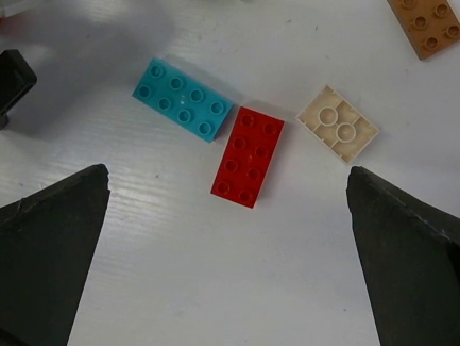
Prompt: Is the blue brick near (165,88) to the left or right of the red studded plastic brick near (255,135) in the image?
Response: Left.

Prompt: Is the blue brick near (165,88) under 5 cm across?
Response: Yes.

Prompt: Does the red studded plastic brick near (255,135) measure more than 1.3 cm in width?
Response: Yes.

